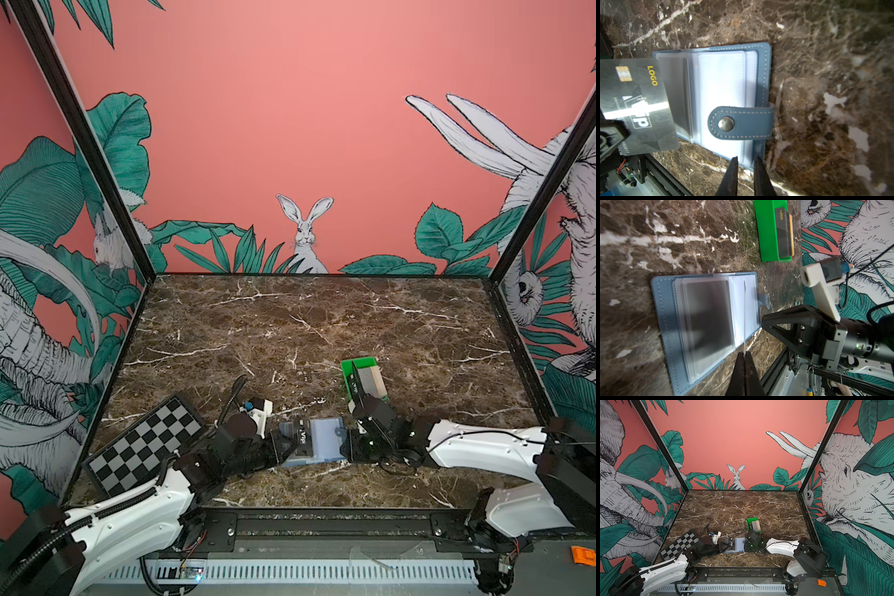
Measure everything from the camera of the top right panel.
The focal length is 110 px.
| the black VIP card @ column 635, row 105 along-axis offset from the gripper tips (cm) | 2.6 |
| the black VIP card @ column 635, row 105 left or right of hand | left |
